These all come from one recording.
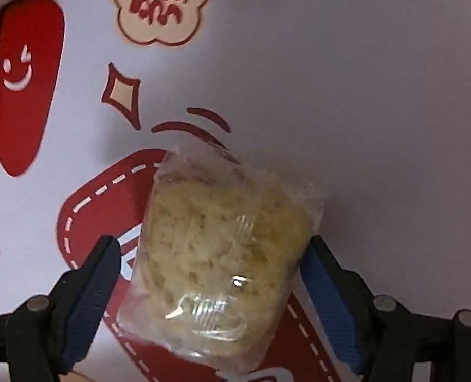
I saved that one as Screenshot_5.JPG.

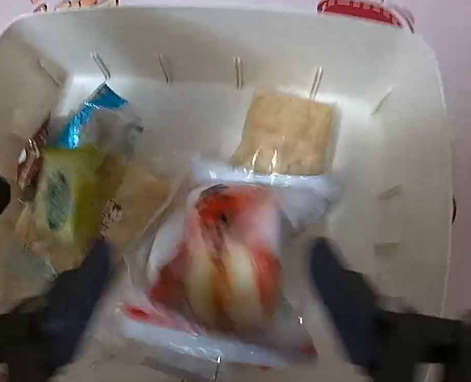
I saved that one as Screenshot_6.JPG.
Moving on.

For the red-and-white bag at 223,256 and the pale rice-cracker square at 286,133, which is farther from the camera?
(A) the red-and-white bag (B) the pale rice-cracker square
B
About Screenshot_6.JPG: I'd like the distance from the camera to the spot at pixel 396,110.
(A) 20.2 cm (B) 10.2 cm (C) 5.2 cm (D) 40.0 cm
A
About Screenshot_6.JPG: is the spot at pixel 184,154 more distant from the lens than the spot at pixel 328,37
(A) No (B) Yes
B
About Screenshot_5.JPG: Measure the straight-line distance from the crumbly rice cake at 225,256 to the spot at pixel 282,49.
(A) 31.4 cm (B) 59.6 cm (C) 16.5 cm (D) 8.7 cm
D
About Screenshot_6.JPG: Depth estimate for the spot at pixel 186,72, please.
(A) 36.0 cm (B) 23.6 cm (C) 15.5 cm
B
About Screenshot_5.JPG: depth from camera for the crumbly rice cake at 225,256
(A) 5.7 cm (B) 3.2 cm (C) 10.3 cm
C
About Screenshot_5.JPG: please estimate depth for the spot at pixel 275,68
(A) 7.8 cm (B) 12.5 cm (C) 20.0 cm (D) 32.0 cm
B
